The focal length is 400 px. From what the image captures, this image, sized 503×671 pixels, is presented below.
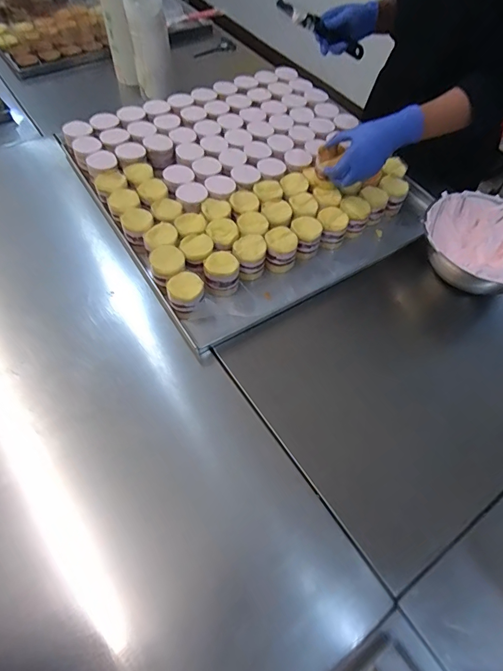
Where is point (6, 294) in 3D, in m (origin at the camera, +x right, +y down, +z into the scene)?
(-0.433, -0.072, 0.706)

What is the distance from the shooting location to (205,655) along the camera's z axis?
0.44m

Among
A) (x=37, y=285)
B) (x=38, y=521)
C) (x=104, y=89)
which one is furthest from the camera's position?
(x=104, y=89)

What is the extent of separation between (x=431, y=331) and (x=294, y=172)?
1.349 feet

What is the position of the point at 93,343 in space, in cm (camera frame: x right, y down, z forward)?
(-26.0, 1.3, 65.3)

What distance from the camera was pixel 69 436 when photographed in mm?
569

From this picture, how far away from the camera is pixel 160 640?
1.492 feet

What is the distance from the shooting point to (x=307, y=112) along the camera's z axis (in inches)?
35.90

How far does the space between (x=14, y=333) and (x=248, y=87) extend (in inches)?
29.82

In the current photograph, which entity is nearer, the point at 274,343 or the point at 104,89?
the point at 274,343

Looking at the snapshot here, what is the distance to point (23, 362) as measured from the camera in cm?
63.0

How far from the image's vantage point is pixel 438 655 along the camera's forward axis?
0.45 metres

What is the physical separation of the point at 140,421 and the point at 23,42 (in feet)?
4.08

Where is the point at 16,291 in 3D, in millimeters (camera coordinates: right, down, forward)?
(-419, -78, 712)

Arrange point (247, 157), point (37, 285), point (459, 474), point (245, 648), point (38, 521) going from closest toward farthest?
point (245, 648), point (38, 521), point (459, 474), point (37, 285), point (247, 157)

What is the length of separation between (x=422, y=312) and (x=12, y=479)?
28.25 inches

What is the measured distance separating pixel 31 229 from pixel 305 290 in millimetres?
558

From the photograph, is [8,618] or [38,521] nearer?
[8,618]

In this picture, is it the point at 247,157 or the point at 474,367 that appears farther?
the point at 247,157

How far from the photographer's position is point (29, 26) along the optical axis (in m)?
1.14

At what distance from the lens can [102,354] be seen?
641 millimetres

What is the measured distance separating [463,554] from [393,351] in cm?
34.0

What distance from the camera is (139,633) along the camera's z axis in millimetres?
459
